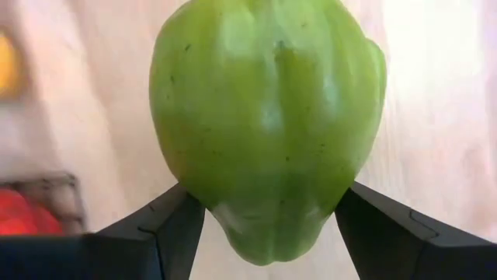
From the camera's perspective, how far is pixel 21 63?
17.9cm

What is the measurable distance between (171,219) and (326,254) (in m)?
0.133

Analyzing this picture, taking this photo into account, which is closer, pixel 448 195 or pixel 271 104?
pixel 271 104

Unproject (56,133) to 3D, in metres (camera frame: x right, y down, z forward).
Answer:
(-0.143, -0.006, 0.183)

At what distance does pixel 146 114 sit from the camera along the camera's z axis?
170mm

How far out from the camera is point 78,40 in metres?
0.169

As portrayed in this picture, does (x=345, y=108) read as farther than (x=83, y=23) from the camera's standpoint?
No

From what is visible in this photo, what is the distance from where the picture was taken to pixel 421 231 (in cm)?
6.2

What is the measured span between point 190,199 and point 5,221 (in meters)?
0.148

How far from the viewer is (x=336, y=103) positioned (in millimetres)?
63

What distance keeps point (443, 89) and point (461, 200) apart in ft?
0.216

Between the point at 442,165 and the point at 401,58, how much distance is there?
0.067 m

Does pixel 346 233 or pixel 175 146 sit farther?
pixel 346 233

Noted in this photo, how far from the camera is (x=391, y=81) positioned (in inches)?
5.63

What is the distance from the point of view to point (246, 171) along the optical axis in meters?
0.069

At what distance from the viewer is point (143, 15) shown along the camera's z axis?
0.160 metres

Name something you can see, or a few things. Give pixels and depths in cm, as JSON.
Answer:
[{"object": "green pepper", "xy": [268, 125], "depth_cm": 6.3}]

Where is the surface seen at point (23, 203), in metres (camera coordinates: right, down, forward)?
(-0.150, 0.041, 0.165)
